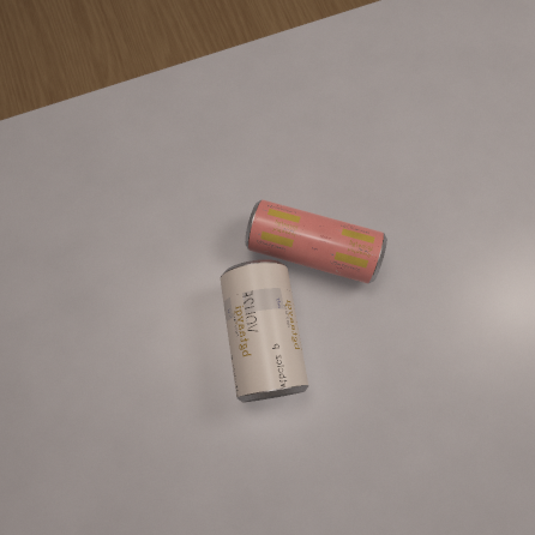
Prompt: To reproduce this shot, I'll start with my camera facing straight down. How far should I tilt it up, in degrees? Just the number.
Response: 18

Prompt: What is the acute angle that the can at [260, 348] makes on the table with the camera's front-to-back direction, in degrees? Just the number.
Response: 6

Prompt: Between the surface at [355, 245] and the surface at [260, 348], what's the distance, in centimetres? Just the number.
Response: 13

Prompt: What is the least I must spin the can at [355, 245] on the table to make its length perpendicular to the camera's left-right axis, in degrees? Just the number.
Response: 70

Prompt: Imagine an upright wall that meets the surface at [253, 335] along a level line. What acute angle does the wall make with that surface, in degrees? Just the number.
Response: 74

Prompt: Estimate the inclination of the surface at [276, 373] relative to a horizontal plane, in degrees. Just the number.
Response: 10

